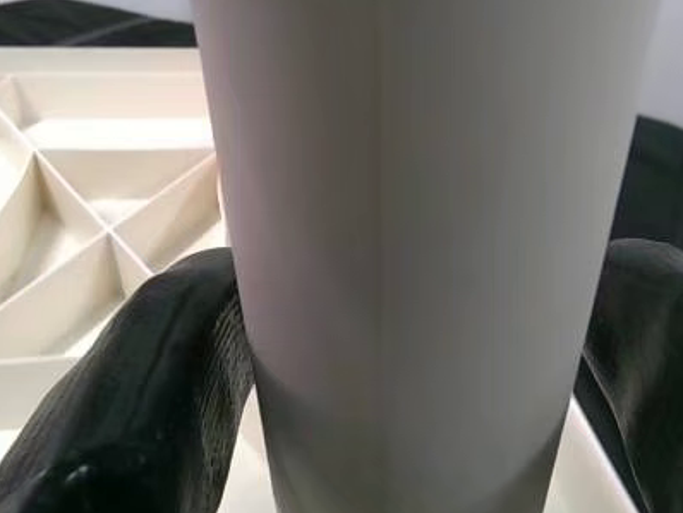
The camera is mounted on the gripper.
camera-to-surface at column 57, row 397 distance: 2.6 in.
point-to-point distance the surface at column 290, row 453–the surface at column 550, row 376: 1.2 in.
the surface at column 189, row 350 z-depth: 2.6 in.
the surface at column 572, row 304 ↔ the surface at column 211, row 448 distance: 1.5 in.
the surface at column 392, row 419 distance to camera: 2.5 in.
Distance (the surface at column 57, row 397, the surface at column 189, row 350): 0.5 in.
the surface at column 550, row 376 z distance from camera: 2.6 in.
